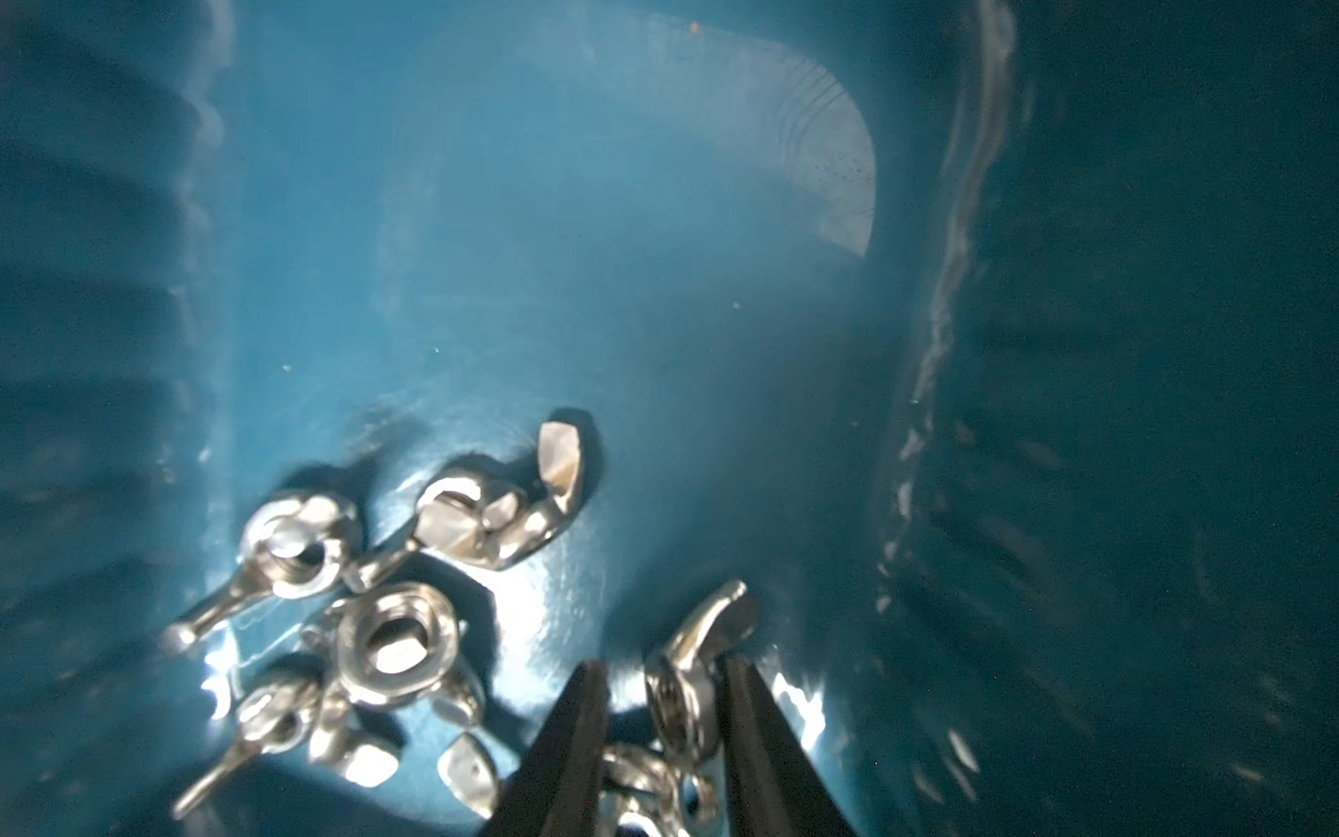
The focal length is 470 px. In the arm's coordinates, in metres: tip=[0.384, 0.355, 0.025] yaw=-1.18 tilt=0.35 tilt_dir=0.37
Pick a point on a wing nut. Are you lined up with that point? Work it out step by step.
Wing nut: at (689, 689)
Where the gripper would land: (666, 687)
Gap right in the picture ≈ 0.004 m
Gap up in the picture ≈ 0.005 m
Picture right, in the arm's axes = (cos(yaw), sin(yaw)) = (cos(-1.18), sin(-1.18)) = (0.381, -0.925)
Picture up, in the arm's axes = (-sin(yaw), cos(yaw)) = (0.925, 0.381)
Move = gap right · picture right + gap up · picture up = 0.004 · (0.381, -0.925) + 0.005 · (0.925, 0.381) = (0.006, -0.002) m
New position = tip + move = (0.384, 0.355) + (0.006, -0.002) = (0.390, 0.353) m
Length of the move = √(0.006² + (-0.002)²) = 0.006 m
Lined up (within 0.02 m)? 0.006 < 0.02, so yes
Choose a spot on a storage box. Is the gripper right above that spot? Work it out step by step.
Storage box: at (579, 253)
Where the gripper would land: (666, 687)
Gap right in the picture ≈ -0.017 m
Gap up in the picture ≈ 0.079 m
Picture right, in the arm's axes = (cos(yaw), sin(yaw)) = (cos(-1.18), sin(-1.18)) = (0.381, -0.925)
Picture up, in the arm's axes = (-sin(yaw), cos(yaw)) = (0.925, 0.381)
Move = gap right · picture right + gap up · picture up = -0.017 · (0.381, -0.925) + 0.079 · (0.925, 0.381) = (0.067, 0.046) m
New position = tip + move = (0.384, 0.355) + (0.067, 0.046) = (0.451, 0.401) m
Length of the move = √(0.067² + 0.046²) = 0.081 m
Lined up (within 0.02 m)? 0.081 ≥ 0.02, so no
